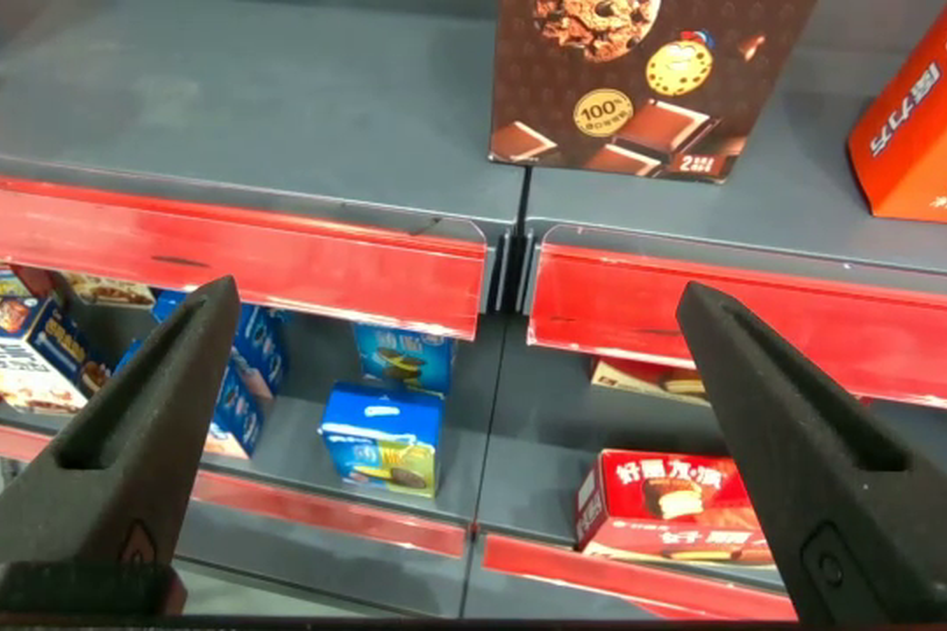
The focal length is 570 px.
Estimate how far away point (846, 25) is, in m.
0.269
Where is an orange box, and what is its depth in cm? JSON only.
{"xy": [918, 139], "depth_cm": 18.2}
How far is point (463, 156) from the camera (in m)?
0.233
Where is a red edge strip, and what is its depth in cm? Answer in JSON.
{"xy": [367, 523], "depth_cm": 57.5}
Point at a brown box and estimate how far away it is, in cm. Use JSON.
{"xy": [637, 77], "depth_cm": 18.7}
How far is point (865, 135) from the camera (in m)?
0.208
